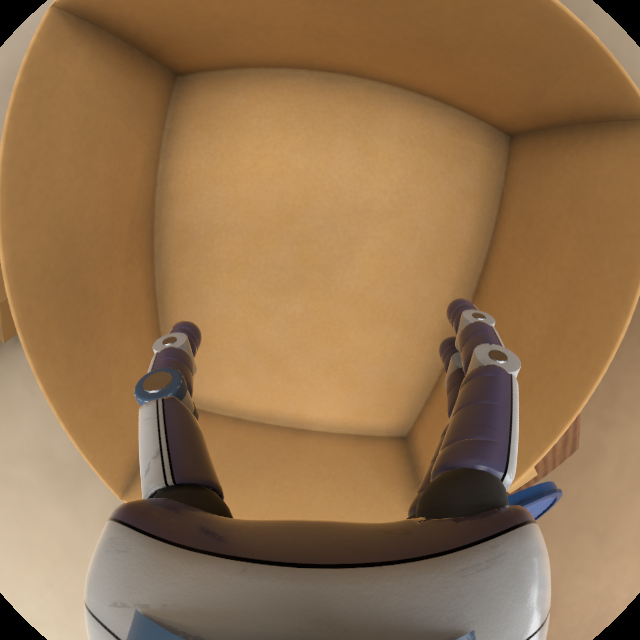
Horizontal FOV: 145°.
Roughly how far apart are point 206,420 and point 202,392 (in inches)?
1.93

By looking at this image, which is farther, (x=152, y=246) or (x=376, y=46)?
(x=152, y=246)

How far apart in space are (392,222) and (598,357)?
24.3 centimetres

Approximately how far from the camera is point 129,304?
0.24 meters

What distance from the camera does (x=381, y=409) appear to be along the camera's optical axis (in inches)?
15.06

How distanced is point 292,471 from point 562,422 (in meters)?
0.34

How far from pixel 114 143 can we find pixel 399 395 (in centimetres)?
48.5

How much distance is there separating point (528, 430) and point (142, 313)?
17.61 inches

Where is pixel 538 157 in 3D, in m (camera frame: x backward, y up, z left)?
(-0.159, 0.175, -0.235)

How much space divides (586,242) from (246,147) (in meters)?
0.34

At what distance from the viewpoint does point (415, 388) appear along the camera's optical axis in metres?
0.36

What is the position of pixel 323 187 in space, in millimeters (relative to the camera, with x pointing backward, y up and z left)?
(-246, 142, -4)

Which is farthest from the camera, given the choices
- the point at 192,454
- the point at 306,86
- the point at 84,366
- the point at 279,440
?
the point at 279,440

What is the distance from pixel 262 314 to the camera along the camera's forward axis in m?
0.31

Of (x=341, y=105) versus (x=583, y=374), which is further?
(x=341, y=105)

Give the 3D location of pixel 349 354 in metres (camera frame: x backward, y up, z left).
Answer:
(-0.336, -0.046, -0.040)

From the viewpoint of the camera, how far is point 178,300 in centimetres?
30.5

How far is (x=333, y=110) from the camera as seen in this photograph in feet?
0.68

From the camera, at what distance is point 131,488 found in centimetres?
22.1

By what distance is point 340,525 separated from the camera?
31 mm

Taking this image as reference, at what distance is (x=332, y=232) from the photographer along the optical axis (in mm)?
268

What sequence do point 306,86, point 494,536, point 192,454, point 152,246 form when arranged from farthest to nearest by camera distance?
point 152,246 > point 306,86 > point 192,454 > point 494,536
